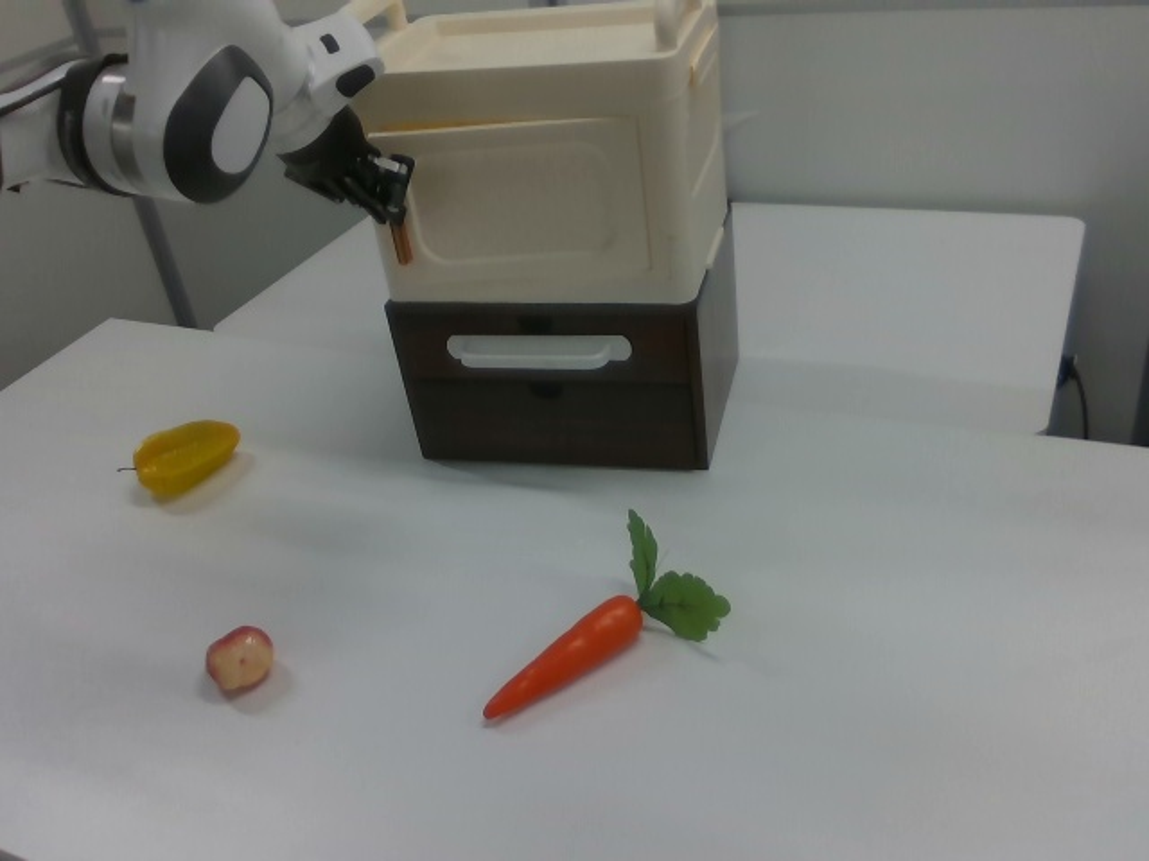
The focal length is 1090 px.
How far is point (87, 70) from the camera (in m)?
0.794
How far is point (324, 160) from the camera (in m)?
0.927
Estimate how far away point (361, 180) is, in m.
0.991
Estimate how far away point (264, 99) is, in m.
0.803
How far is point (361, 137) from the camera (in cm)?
95.0
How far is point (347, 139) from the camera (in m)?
0.931
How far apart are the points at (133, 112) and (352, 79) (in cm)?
18.6
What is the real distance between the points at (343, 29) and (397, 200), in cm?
16.9
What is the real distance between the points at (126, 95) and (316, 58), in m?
0.165
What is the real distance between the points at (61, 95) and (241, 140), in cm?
13.2
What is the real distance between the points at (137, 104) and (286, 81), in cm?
12.4
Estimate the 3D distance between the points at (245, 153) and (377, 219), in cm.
27.9
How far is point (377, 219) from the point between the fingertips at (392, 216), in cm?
1.7
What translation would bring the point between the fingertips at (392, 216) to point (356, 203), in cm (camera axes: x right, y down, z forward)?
-2.8, -0.4, -3.9
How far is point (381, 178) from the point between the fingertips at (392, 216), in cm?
6.7
